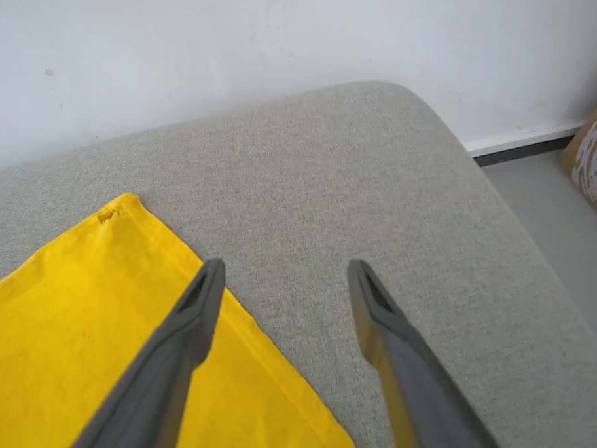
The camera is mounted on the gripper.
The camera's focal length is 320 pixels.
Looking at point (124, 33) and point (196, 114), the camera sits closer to point (124, 33).
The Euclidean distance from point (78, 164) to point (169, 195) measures 0.142 m.
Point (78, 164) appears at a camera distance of 0.352 m.
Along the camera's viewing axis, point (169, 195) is 0.301 m out.
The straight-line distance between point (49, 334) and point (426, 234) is 0.297 m.
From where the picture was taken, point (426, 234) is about 0.263 m away.
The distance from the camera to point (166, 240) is 0.265 m.
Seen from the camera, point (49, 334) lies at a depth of 0.226 m.
